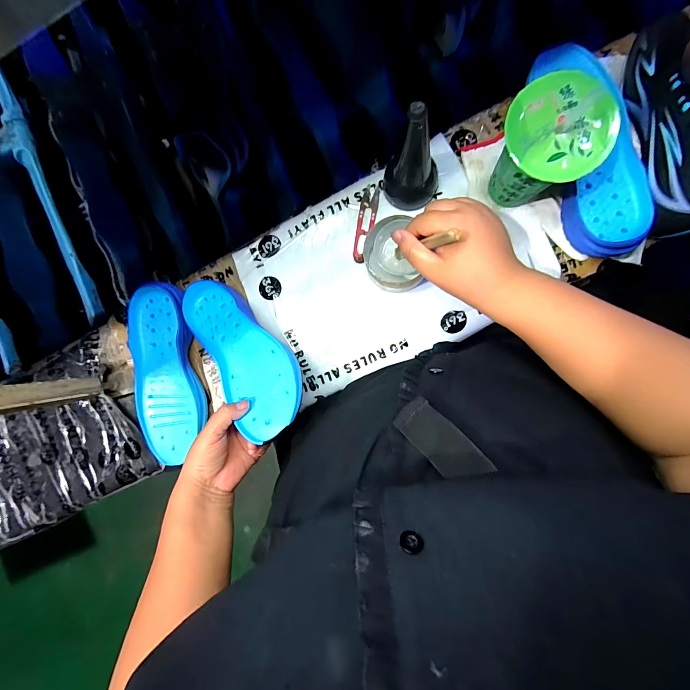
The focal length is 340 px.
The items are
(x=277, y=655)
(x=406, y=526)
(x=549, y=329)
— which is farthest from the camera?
(x=549, y=329)

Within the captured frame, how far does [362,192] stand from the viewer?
455mm

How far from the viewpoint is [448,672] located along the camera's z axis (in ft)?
0.479

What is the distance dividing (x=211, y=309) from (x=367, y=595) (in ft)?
1.303

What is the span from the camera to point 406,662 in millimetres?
145

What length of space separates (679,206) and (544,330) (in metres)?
0.243

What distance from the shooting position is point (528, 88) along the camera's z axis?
303 mm

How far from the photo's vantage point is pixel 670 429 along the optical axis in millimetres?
243

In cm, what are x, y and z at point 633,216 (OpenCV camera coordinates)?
(33.3, -14.8, 38.8)

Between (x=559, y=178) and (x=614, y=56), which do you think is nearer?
(x=559, y=178)

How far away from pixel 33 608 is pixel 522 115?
2215 mm

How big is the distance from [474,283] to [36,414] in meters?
0.654

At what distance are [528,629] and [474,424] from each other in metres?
0.133

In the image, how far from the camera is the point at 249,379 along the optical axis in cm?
41.2

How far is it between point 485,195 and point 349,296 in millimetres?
218

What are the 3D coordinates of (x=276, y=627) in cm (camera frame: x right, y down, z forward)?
(-3.3, 13.6, 16.1)

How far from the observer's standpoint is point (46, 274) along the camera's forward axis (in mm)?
605

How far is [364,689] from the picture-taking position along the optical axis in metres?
0.140

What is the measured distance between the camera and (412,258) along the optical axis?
328 mm

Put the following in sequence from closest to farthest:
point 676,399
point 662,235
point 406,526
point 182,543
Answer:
point 406,526
point 676,399
point 182,543
point 662,235

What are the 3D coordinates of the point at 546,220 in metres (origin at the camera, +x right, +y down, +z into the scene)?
(0.254, -0.157, 0.424)

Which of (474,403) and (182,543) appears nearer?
(474,403)

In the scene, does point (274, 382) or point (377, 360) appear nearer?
point (274, 382)
